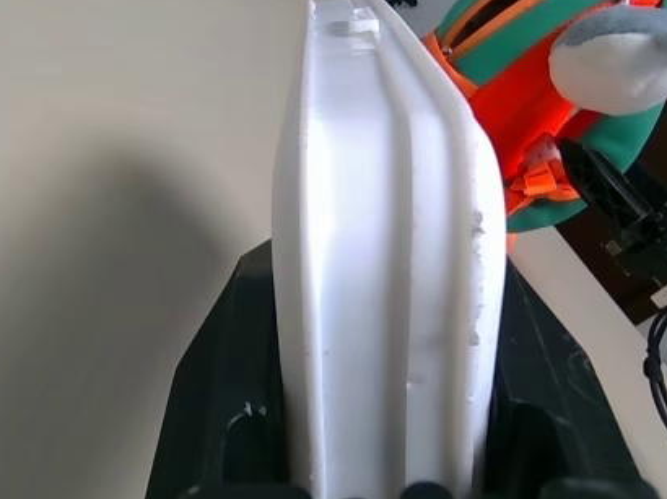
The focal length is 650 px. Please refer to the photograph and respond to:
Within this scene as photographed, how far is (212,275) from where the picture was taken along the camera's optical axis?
292 mm

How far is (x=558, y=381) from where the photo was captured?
7.8 centimetres

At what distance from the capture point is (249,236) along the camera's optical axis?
12.99 inches

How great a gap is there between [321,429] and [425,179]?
0.103 feet

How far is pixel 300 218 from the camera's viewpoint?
0.072 metres

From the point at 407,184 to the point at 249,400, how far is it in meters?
0.031

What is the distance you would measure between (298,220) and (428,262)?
1.6cm

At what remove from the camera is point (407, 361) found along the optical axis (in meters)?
0.075

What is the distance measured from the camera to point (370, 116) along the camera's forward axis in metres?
0.077

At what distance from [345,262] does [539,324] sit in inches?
1.21

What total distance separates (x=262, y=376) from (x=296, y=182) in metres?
0.024

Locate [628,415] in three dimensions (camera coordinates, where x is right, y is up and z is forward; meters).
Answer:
(0.276, -0.155, 0.605)

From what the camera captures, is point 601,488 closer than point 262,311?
Yes

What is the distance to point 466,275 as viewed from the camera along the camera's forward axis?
7.4 centimetres

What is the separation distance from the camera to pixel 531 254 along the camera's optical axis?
0.690 m

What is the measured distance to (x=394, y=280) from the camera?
74 millimetres

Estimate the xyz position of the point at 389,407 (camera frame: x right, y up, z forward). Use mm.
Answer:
(7, -19, 76)

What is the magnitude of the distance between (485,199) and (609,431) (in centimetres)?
2.9

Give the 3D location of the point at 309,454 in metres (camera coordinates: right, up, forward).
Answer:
(-0.003, -0.024, 0.076)
